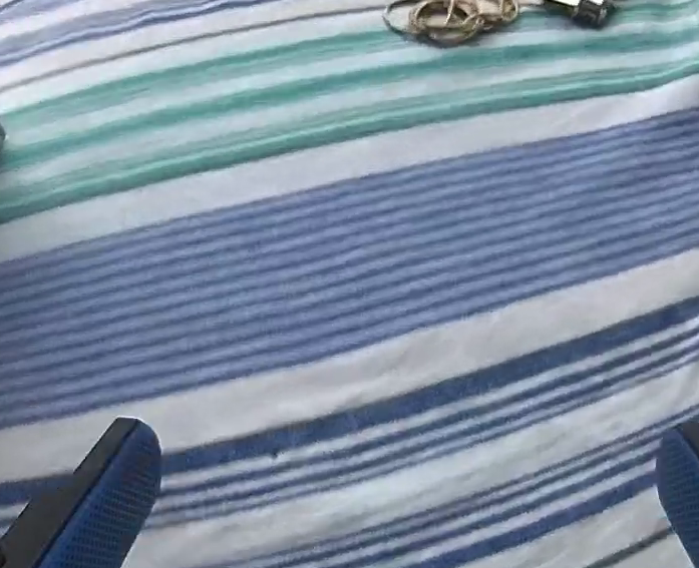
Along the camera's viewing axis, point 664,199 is 174 millimetres out.
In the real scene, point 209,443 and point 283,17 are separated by 149 millimetres, point to point.
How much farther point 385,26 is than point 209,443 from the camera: 63 millimetres.
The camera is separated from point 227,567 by 129 millimetres.
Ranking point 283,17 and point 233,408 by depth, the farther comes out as point 283,17.
